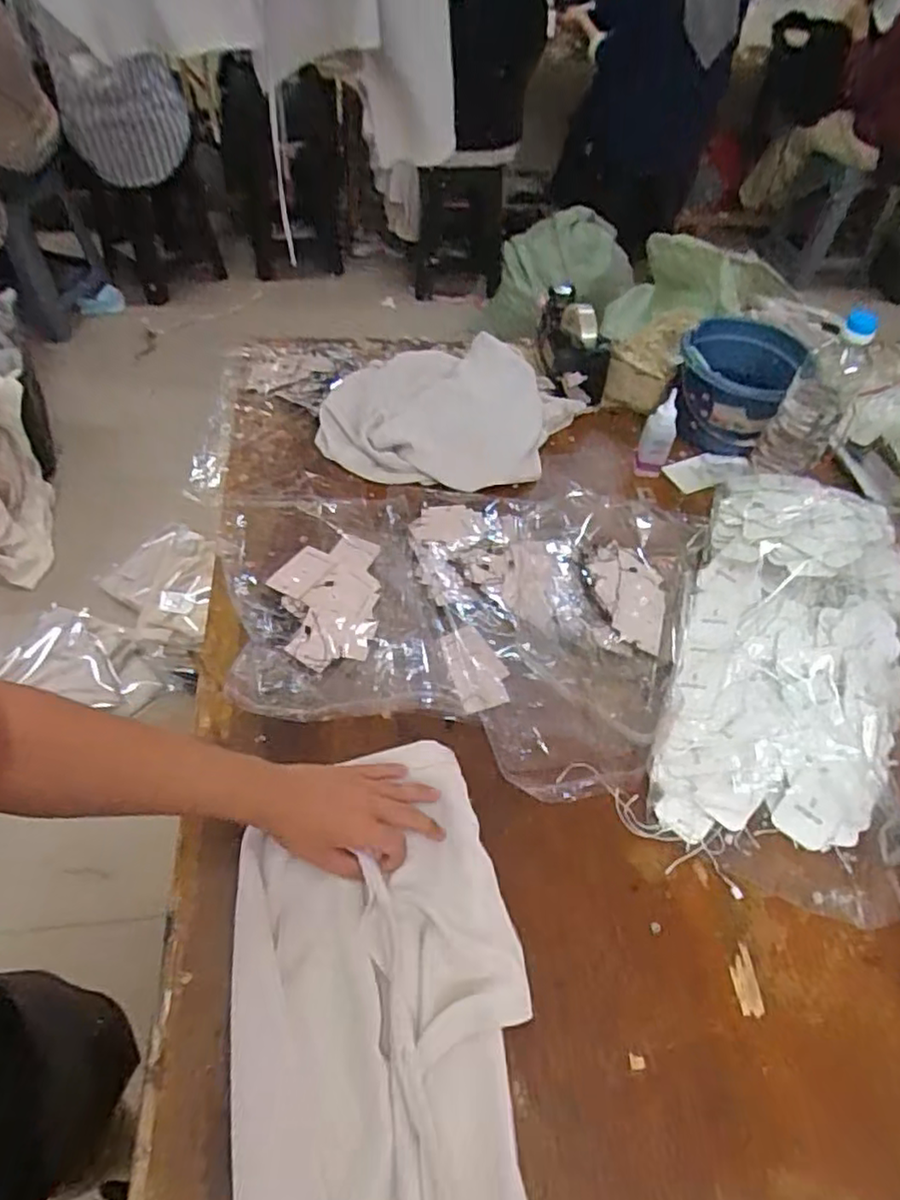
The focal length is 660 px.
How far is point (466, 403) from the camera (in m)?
0.963
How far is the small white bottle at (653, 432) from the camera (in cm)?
92.3
